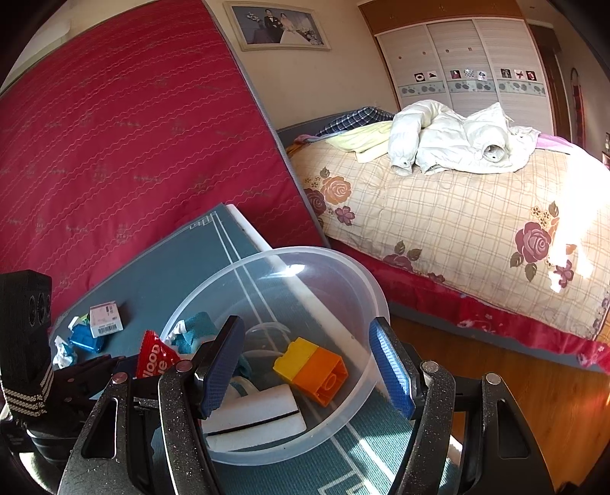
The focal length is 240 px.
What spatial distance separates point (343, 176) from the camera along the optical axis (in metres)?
0.92

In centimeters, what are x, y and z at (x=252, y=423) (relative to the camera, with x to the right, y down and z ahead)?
(-3.1, 9.9, 11.4)

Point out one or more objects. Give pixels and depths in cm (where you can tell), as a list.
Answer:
- white eraser-like block (252, 415)
- bed (458, 198): 63.8 cm
- red mattress (134, 133): 55.6 cm

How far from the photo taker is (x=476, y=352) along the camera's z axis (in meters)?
0.68

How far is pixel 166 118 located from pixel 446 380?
2.995ft

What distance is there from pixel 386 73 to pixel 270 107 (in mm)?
2137

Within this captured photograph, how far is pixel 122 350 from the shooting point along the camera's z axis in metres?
0.26

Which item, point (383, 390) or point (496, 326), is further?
point (496, 326)

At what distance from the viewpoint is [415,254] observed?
0.76 metres

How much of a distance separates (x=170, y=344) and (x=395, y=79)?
3.74 metres

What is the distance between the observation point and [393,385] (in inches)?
3.04

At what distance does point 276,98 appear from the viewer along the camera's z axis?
1.56m

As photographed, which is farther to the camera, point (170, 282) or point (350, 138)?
point (350, 138)

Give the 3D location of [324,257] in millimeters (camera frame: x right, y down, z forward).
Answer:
(20, -1, 244)

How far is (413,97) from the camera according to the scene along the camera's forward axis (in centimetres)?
246.1

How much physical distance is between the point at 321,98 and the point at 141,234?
198.5cm

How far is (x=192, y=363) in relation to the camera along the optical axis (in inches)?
3.03

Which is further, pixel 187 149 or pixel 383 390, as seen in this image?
pixel 187 149
